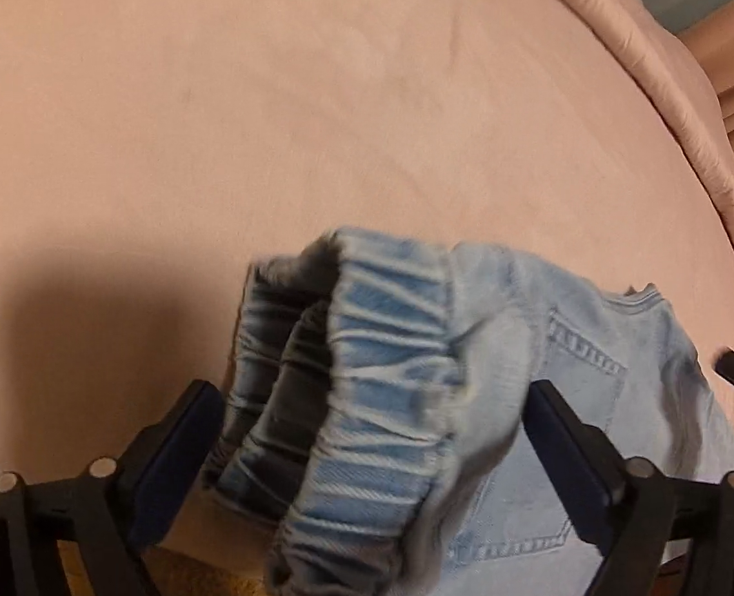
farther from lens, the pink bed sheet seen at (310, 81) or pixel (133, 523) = pink bed sheet seen at (310, 81)
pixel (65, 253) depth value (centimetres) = 11
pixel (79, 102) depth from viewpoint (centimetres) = 12
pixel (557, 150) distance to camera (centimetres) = 26
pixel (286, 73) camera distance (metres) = 0.17
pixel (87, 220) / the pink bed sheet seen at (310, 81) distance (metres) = 0.12
